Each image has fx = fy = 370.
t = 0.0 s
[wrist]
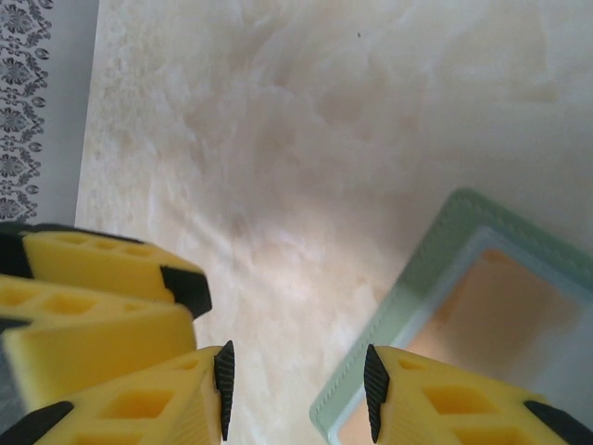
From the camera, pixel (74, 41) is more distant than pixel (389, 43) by 336 mm.
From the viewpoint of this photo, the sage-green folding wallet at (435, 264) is 115 mm away.
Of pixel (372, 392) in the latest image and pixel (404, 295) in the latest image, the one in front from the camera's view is pixel (372, 392) in the latest image.
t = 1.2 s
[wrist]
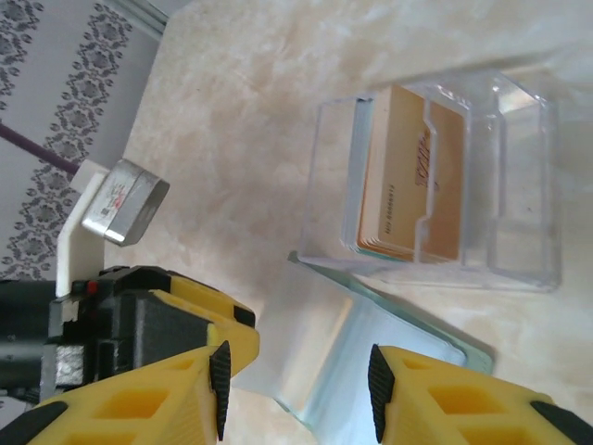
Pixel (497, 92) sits 223 mm from the camera.
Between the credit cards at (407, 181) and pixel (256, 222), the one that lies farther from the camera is pixel (256, 222).
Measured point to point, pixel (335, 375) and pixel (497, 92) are 210 mm apart.
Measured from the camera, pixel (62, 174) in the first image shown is 508 mm away.
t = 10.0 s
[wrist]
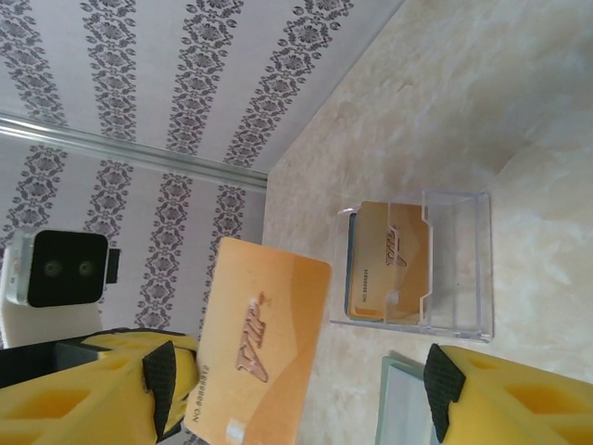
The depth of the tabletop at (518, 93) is 255 mm.
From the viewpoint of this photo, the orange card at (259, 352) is 143 mm away.
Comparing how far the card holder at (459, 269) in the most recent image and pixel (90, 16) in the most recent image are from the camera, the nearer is the card holder at (459, 269) in the most recent image.
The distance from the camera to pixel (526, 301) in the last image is 225 mm.
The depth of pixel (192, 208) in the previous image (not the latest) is 432 mm.
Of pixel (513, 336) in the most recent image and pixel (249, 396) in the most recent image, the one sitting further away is pixel (513, 336) in the most recent image.
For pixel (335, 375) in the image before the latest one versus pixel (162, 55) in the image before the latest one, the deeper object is pixel (162, 55) in the image before the latest one.
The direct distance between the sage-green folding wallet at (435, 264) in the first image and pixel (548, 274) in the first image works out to 30 mm.
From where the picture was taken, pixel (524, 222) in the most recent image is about 235 mm away.
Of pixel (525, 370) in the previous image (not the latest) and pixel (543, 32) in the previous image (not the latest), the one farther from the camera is pixel (543, 32) in the previous image (not the latest).
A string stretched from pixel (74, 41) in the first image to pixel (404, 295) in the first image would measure 538 mm.
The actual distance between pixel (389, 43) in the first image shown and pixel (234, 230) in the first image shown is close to 119 mm.
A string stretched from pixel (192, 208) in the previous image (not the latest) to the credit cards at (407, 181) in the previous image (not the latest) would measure 306 mm.
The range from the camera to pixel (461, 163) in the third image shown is 296 mm.
